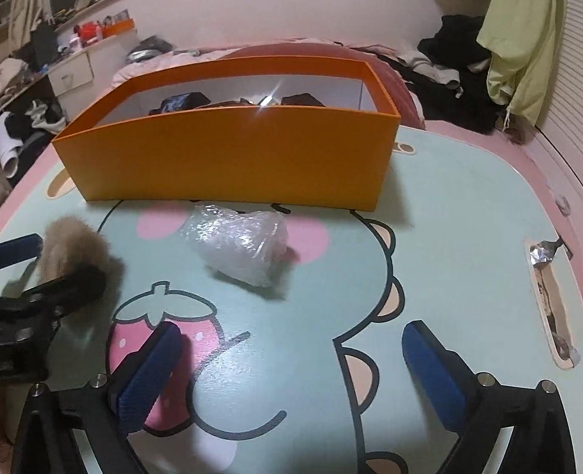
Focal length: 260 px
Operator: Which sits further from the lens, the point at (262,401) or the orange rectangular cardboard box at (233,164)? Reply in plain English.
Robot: That's the orange rectangular cardboard box at (233,164).
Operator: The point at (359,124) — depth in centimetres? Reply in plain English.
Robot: It's about 11.8 cm away.
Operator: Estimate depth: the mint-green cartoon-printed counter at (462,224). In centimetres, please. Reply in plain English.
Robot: Around 16.2 cm.
